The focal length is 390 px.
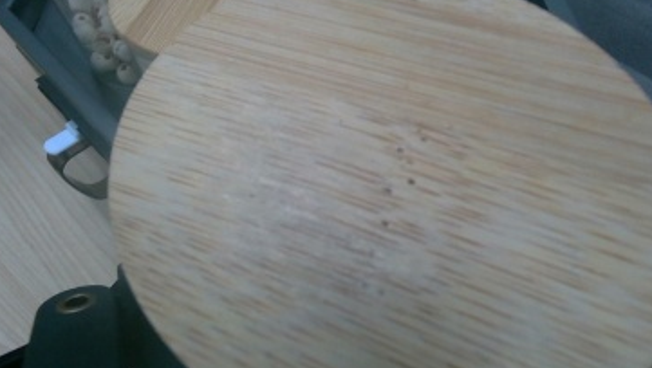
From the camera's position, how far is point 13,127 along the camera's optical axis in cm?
35.5

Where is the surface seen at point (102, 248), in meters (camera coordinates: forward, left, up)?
(0.303, 0.177, -0.051)

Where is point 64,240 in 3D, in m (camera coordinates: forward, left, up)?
(0.304, 0.208, -0.045)

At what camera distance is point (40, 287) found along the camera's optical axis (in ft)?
0.930

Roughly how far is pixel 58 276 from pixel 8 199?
90mm

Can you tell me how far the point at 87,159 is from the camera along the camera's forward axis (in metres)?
0.333

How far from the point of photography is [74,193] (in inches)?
12.82

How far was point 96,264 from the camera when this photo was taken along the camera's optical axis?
29.6 centimetres

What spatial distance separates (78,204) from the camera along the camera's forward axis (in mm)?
321

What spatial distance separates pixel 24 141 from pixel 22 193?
2.26 inches

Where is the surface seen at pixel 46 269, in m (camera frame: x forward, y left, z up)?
(0.291, 0.214, -0.065)

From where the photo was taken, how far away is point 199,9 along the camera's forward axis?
141 mm

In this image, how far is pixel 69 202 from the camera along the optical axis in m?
0.321

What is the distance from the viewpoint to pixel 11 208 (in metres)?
0.314
